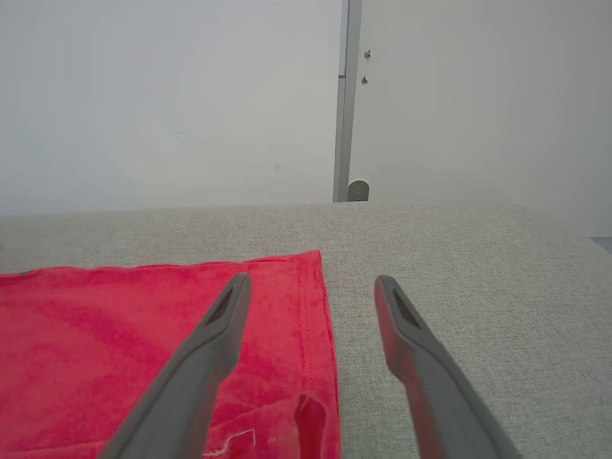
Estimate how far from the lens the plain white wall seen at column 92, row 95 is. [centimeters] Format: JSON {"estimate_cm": 47.2}
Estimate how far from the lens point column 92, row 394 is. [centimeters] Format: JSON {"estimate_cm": 16.7}
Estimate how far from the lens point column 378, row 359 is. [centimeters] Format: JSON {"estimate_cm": 18.7}
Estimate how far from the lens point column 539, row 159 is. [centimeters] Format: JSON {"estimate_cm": 64.5}
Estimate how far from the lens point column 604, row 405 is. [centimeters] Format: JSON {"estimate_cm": 16.3}
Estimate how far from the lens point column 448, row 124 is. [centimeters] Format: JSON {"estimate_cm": 59.4}
